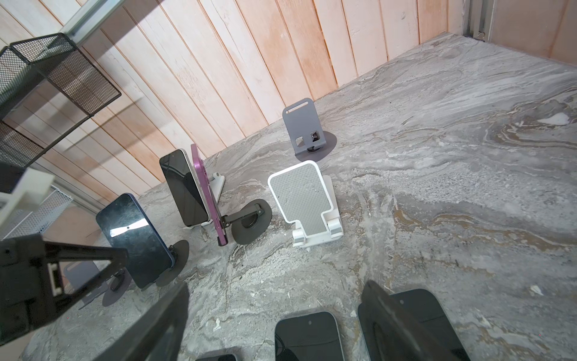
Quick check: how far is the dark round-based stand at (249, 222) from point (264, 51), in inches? 14.3
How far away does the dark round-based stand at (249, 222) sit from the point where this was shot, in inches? 14.0
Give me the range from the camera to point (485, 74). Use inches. 12.4
